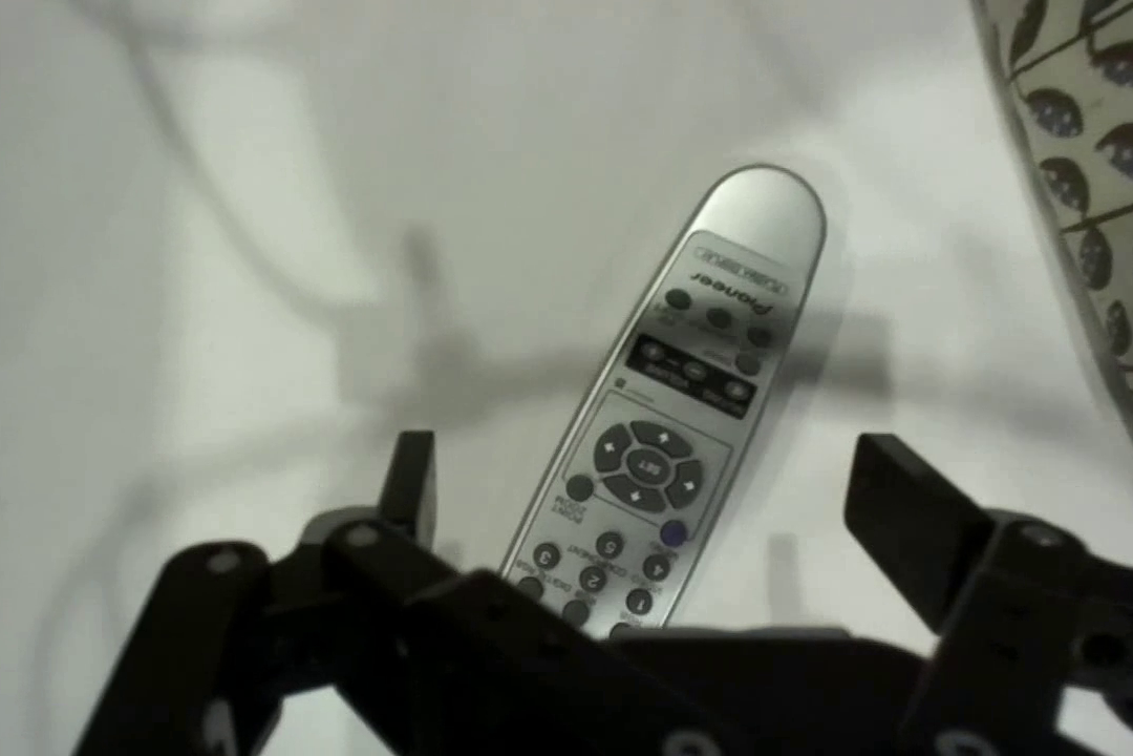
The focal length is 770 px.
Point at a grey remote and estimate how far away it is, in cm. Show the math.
Position in the image: (667, 421)
Edges: (605, 360), (755, 434)
Apparent size = sqrt((755 - 605)^2 + (434 - 360)^2) = 167 px
Real size: about 4.5 cm
Depth = focal length * real size / apparent size = 770 * 4.5 / 167 = 20.7 cm
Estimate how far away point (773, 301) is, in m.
0.212
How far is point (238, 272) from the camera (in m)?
0.245
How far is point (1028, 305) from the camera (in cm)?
21.9
